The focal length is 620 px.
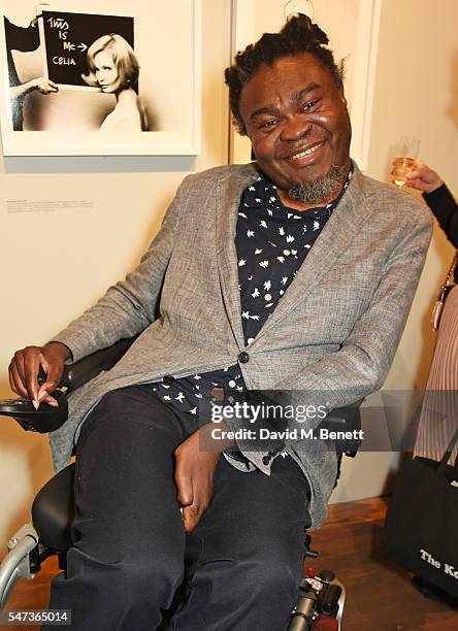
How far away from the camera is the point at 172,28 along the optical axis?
1689 mm

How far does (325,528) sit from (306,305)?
119 centimetres

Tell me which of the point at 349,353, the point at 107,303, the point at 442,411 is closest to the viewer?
the point at 349,353

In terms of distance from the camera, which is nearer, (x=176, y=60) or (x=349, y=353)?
(x=349, y=353)

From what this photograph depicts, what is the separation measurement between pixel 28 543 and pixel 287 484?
523 mm

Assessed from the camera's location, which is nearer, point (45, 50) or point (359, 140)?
point (45, 50)

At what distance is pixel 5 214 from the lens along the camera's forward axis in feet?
5.61

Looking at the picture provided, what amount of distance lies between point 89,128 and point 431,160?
3.74 feet

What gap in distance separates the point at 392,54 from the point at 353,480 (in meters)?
1.52

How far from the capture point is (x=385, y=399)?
4.89 feet

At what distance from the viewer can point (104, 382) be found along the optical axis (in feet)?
4.54

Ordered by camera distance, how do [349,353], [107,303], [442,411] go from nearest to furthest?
[349,353] → [107,303] → [442,411]

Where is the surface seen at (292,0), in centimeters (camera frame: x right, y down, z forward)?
(18, -88, 173)

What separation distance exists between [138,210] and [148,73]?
1.26 feet

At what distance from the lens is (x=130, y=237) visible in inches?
73.5

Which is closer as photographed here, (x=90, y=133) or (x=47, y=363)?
(x=47, y=363)

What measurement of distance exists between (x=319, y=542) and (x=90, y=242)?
4.13ft

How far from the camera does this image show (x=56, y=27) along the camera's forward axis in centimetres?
159

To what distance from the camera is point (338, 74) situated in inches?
58.8

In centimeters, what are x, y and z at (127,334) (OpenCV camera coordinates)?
(-25, 5, 152)

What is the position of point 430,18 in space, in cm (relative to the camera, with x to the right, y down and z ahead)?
(63, -93, 193)

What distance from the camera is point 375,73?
1909mm

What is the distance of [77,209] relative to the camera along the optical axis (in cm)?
178
